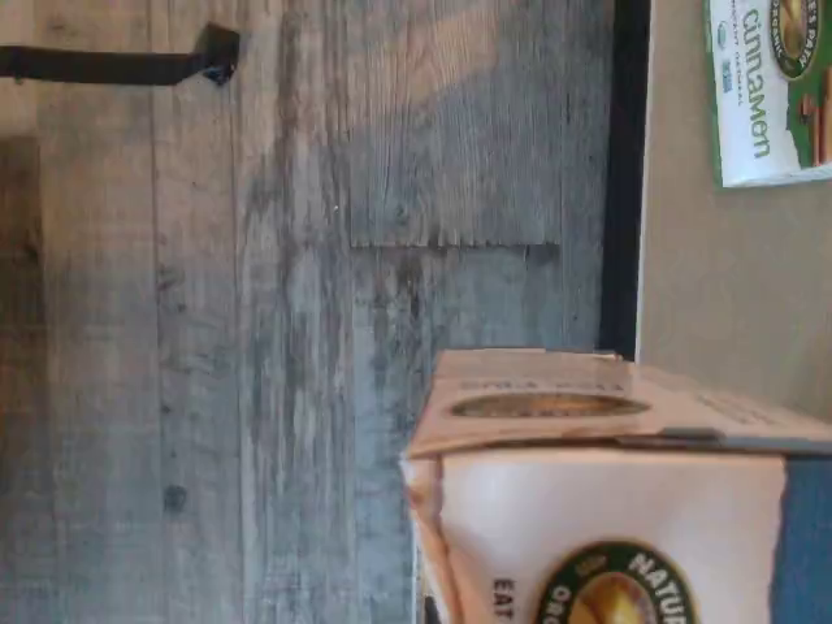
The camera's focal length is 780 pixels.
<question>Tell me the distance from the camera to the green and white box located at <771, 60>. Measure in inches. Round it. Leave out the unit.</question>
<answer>14</answer>
